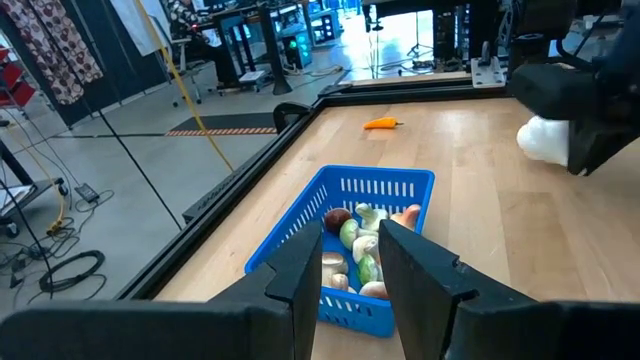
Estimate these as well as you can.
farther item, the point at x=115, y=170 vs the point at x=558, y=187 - the point at x=115, y=170
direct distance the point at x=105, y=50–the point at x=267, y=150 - 4.9 m
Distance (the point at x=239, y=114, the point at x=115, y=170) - 1.3 m
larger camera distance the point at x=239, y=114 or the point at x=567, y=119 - the point at x=239, y=114
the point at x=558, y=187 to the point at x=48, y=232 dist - 2.7 m
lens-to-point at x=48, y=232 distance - 2.1 m
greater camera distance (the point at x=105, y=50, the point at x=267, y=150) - the point at x=105, y=50
